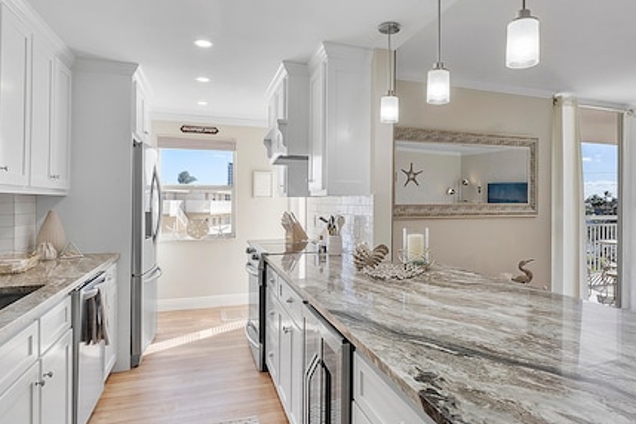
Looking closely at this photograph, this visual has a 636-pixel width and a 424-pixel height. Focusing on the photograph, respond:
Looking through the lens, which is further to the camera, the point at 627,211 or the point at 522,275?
the point at 627,211

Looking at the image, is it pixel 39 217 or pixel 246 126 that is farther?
pixel 246 126

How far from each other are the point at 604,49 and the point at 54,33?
12.8 ft

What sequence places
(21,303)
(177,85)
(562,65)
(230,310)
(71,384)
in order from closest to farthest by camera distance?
(21,303) → (71,384) → (562,65) → (177,85) → (230,310)

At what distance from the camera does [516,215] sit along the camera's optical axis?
4230 mm

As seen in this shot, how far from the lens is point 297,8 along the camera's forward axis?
2.42 m

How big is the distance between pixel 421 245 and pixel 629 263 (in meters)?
4.07

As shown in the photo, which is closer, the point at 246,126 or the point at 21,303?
the point at 21,303

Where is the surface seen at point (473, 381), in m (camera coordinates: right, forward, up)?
(0.34, 0.91, -0.37)

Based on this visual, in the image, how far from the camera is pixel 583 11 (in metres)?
2.48

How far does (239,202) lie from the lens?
18.1ft

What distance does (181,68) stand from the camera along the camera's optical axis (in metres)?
3.63

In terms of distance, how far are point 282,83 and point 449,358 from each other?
307 centimetres

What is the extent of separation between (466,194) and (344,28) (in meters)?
2.15

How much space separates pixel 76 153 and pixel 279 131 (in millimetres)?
1511

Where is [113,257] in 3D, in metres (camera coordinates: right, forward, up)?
(-1.43, 3.17, -0.32)

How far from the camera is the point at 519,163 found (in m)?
4.27

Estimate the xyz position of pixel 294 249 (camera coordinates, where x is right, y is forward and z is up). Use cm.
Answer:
(-18, 358, -31)

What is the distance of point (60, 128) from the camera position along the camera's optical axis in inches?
123

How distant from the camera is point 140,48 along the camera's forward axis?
3153 mm

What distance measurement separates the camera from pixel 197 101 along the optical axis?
476 centimetres

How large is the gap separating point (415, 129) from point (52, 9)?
2.80 metres

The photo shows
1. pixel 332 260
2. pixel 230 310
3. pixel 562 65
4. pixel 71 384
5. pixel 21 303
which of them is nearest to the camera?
pixel 21 303
